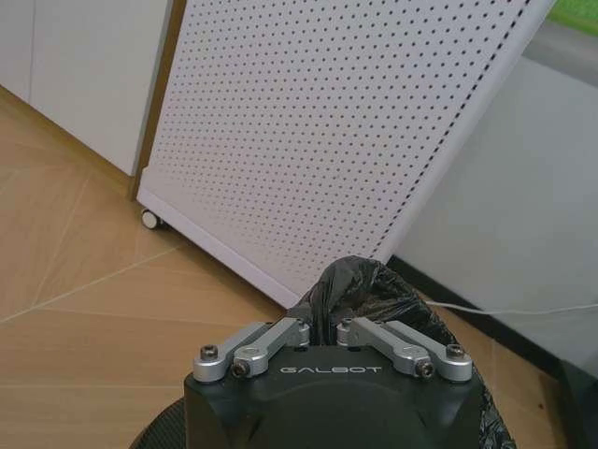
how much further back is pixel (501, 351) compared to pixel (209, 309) The gap is 0.33 meters.
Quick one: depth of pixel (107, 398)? It's 0.53 meters away.
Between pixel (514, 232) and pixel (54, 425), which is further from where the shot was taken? Pixel (514, 232) is further away.
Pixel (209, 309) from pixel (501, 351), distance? Just about 0.87 meters.
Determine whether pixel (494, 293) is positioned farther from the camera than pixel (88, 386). yes
